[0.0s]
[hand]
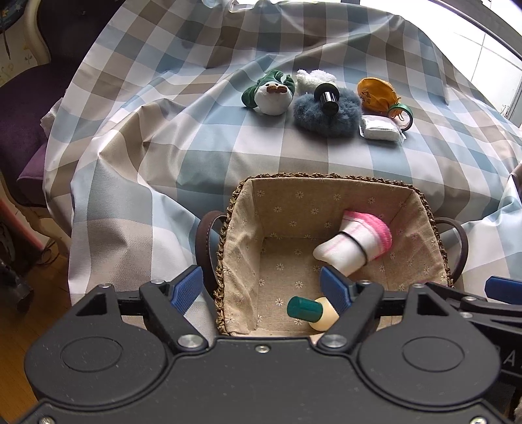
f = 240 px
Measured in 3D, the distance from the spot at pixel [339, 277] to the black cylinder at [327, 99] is 26.7 centimetres.
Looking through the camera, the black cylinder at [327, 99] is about 29.8 centimetres away.
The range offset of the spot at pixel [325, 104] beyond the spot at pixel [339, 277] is 17.9 centimetres.
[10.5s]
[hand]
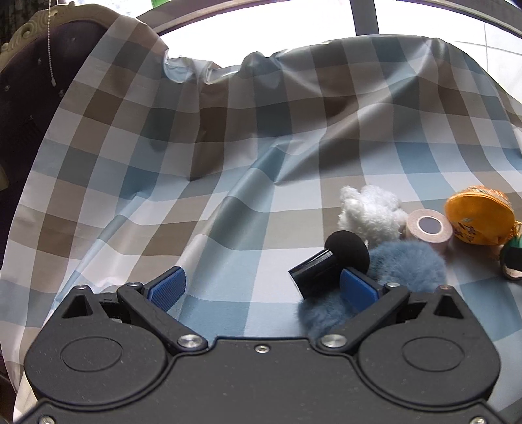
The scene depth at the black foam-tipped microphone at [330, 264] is 14.0 centimetres.
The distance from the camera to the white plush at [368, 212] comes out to 18.6 centimetres.
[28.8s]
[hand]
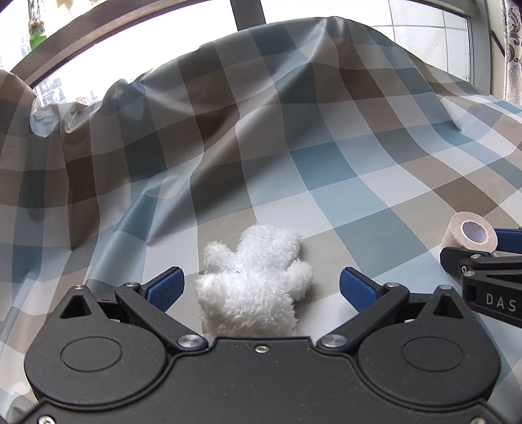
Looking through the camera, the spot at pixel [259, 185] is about 27.0 centimetres away.
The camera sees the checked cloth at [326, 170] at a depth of 27.3 centimetres.
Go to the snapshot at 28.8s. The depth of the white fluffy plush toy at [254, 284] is 12.9 centimetres.
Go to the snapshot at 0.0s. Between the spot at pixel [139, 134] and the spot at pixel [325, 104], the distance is 25.5 centimetres.
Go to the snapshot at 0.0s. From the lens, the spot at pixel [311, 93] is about 33.6 centimetres away.
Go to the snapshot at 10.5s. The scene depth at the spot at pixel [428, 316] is 6.4 centimetres.
